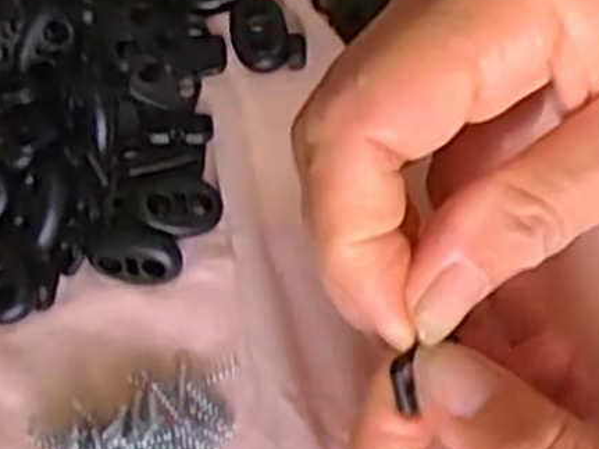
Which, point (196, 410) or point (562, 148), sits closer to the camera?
point (562, 148)

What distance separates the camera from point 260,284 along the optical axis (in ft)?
0.763

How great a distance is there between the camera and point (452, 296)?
171mm

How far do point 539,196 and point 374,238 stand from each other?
0.104ft

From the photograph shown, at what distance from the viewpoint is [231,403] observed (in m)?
0.228

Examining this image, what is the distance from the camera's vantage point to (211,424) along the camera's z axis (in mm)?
224

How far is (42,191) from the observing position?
23.7 centimetres

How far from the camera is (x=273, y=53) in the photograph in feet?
0.833

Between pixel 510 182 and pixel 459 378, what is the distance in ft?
0.124

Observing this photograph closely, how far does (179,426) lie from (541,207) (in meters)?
0.105

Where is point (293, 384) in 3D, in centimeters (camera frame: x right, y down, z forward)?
(-0.1, 3.8, 21.9)

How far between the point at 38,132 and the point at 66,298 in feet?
0.133

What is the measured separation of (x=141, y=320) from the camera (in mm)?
237

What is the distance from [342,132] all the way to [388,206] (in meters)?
0.016

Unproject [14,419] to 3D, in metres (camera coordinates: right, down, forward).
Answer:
(-0.068, 0.047, 0.236)

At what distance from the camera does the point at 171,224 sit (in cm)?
23.5

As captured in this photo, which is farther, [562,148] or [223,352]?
[223,352]

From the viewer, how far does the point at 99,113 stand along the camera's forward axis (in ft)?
0.788

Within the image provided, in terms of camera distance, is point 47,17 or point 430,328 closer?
point 430,328

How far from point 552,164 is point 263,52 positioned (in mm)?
109

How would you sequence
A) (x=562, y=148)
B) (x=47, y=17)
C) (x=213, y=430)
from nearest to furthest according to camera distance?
1. (x=562, y=148)
2. (x=213, y=430)
3. (x=47, y=17)

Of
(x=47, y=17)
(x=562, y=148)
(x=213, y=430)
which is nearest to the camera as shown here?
(x=562, y=148)

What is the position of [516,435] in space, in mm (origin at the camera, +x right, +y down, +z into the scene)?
(38, 38, 160)
